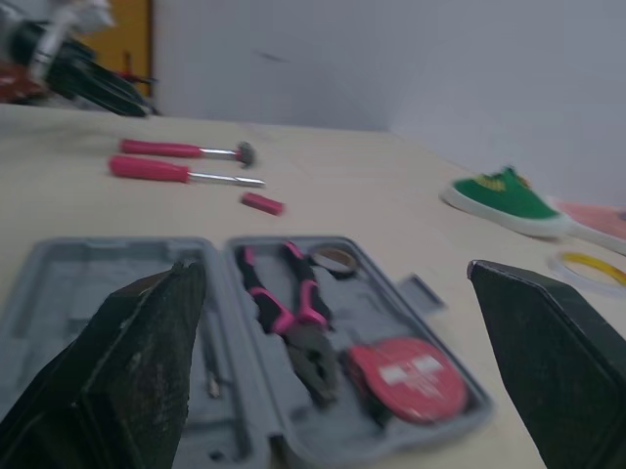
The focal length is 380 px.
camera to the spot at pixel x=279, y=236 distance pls 0.341m
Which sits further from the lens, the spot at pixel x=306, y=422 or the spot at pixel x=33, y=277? the spot at pixel x=33, y=277
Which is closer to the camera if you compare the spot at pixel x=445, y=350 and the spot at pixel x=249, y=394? the spot at pixel x=249, y=394
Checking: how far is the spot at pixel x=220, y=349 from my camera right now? 0.219m
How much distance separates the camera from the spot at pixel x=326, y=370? 0.218m
